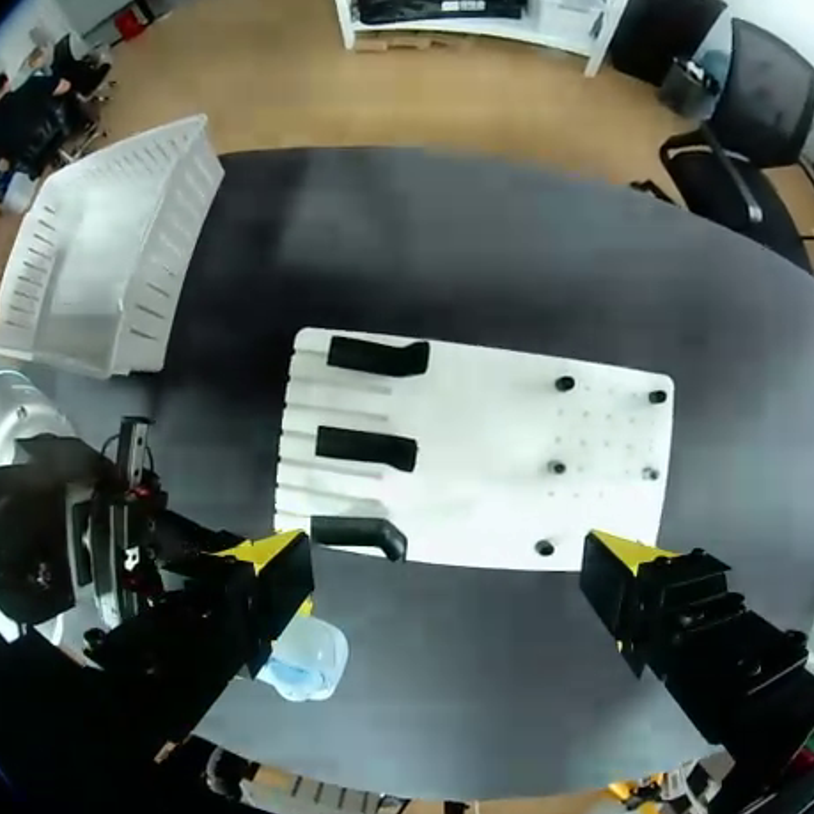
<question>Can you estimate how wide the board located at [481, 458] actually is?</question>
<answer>15.7 cm</answer>
